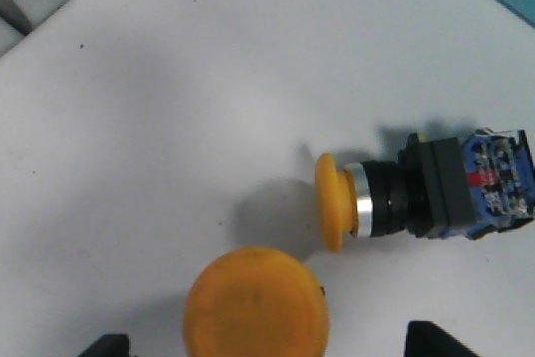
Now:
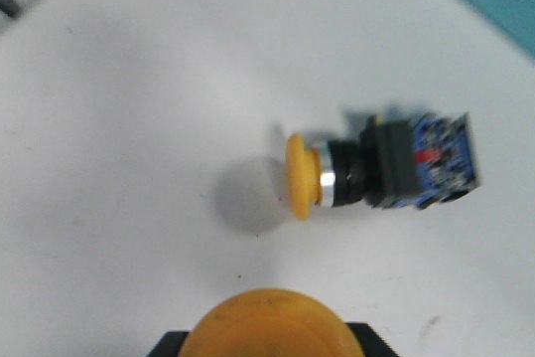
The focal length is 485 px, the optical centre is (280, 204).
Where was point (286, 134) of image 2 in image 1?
[315, 154]
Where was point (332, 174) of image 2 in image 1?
[368, 199]
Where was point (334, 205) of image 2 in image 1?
[373, 235]
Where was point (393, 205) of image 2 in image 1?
[442, 235]
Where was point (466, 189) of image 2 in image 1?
[529, 217]
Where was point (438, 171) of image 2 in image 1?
[495, 196]
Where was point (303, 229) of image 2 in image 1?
[335, 262]
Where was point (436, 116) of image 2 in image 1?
[489, 133]
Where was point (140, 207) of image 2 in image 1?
[152, 236]
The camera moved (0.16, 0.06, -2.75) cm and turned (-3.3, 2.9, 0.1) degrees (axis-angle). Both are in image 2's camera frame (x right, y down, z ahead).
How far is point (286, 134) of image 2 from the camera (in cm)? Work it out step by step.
Match in image 1: (315, 154)
Lens distortion: small
Corrected for the turn = (315, 154) rotated by (3.3, -2.9, -0.1) degrees = (290, 126)
Parallax in y = 126 - 134 = -8 px, too small to triangulate
Depth: about 24.0 cm
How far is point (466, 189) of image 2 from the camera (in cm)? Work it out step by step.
Match in image 1: (529, 217)
Lens distortion: small
Corrected for the turn = (529, 217) rotated by (3.3, -2.9, -0.1) degrees = (499, 189)
Parallax in x = 499 - 466 = 33 px
Pixels from centre = 499 - 280 = 219 px
Depth = (focal length * move right - pixels from centre * move ahead) / parallax = (485 * 0.16 - 219 * (-2.75)) / 33 = (77.6 - (-602.25)) / 33 = 679.85 / 33 = 20.6 cm
